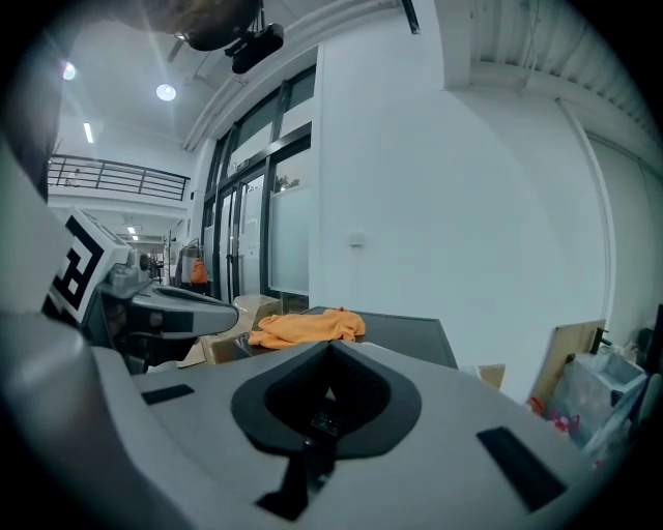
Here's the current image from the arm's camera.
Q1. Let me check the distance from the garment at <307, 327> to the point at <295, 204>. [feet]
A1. 5.1 ft

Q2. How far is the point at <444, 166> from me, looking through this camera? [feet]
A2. 2.3 ft

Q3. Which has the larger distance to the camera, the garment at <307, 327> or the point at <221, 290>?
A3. The point at <221, 290>

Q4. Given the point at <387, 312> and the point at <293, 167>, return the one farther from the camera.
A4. The point at <293, 167>

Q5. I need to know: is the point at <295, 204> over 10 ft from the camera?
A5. No

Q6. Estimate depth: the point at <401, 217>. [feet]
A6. 2.9 ft

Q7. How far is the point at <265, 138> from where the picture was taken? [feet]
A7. 6.8 ft

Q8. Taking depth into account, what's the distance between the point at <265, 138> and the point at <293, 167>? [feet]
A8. 3.6 ft

